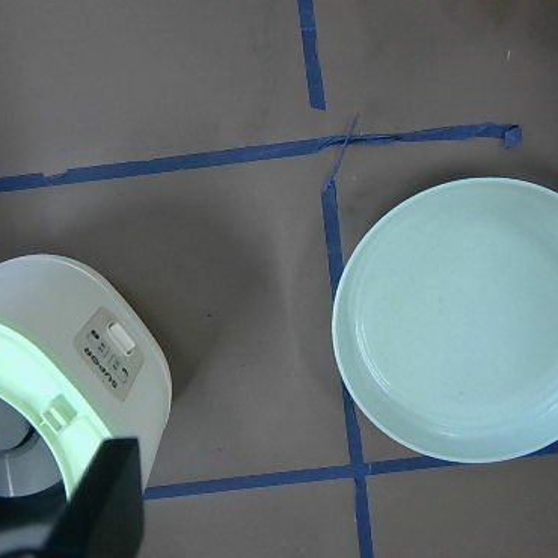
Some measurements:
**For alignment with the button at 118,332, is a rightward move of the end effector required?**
no

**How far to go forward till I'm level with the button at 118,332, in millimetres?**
248 millimetres

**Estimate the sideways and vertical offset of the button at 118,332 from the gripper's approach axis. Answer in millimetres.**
left: 118 millimetres; down: 45 millimetres

